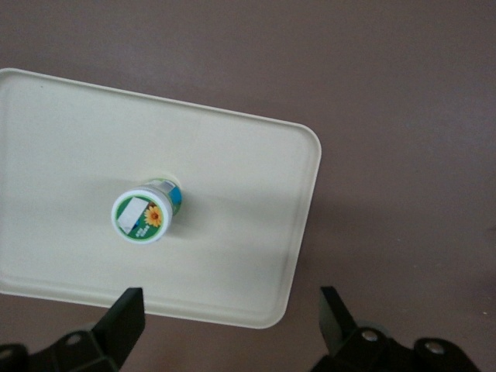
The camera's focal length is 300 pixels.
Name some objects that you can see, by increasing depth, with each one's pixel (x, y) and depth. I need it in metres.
- white plastic container: [142, 215], 0.281 m
- white tray: [68, 149], 0.350 m

